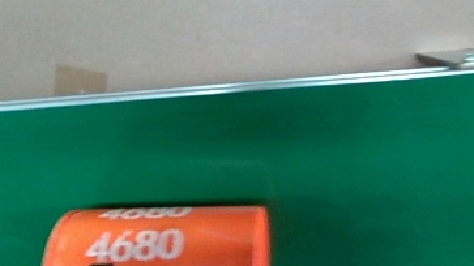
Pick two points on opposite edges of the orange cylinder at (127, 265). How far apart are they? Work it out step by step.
Actual size ≈ 8.9 cm
Endpoints: (42, 265), (269, 265)
Size in pixels = 269 − 42 = 227 px
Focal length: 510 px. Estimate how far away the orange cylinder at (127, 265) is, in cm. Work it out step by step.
Distance = focal length × actual size / size in pixels = 510 × 8.9 / 227 = 20.0 cm
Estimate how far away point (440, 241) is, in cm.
22.4
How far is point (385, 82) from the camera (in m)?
0.212
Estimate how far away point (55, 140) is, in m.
0.216
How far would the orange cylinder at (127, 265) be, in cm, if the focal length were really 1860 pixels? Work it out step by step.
Distance = focal length × actual size / size in pixels = 1860 × 8.9 / 227 = 72.9 cm
